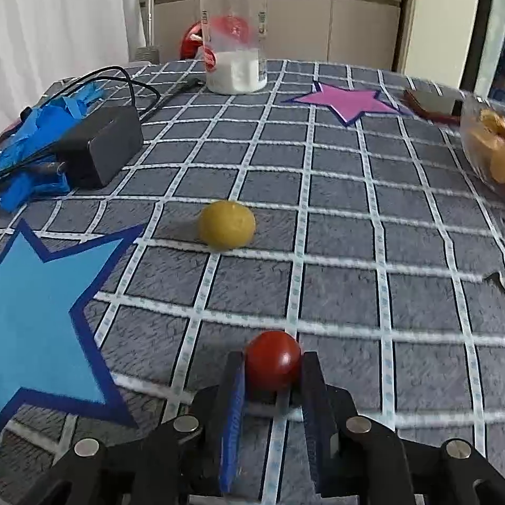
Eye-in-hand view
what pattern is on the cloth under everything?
It has a grid of pale lines on a dark grey background.

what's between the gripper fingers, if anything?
a small round red object

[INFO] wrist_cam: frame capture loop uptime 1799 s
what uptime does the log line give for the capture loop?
The log gives an uptime of 1799 s.

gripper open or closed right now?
It's partly open, with its fingers on either side of a small object.

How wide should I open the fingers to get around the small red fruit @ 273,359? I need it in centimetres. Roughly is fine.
Around 2 centimeters.

